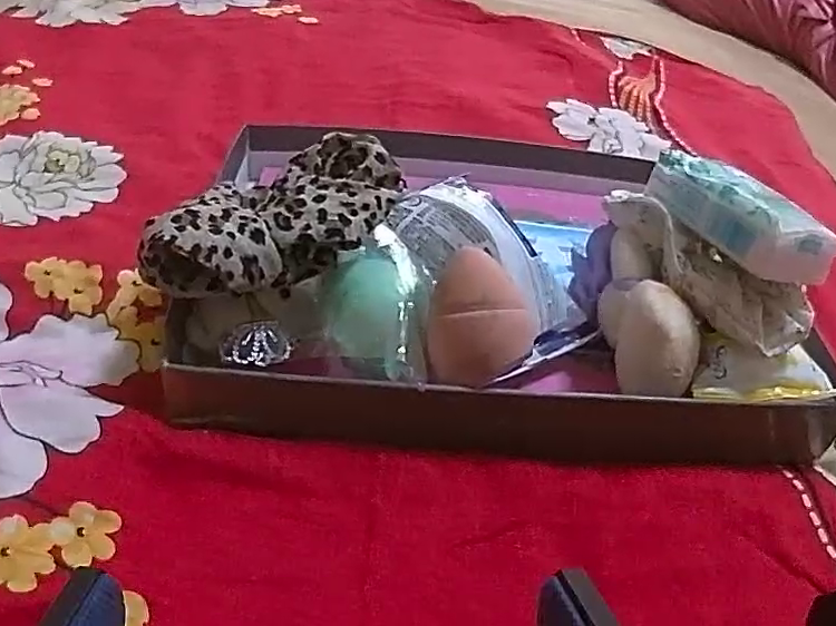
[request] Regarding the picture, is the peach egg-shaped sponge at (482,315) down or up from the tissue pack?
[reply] down
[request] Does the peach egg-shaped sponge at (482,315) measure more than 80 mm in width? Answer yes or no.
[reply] no
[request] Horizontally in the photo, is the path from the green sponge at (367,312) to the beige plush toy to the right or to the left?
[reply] right
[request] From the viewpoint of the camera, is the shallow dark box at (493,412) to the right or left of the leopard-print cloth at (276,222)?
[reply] right
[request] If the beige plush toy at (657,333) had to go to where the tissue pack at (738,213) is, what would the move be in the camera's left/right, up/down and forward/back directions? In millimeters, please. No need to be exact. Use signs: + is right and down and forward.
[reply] (+32, -47, -17)
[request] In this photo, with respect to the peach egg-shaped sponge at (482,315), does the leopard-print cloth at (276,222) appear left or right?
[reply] left
